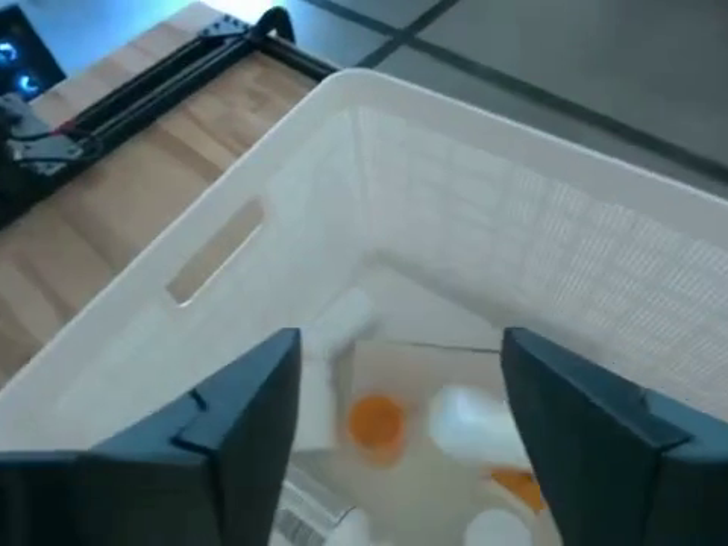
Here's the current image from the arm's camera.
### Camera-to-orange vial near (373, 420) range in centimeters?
about 38 cm

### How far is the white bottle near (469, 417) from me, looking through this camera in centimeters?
about 36 cm

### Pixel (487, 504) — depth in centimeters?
about 37 cm

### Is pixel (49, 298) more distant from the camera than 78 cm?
no

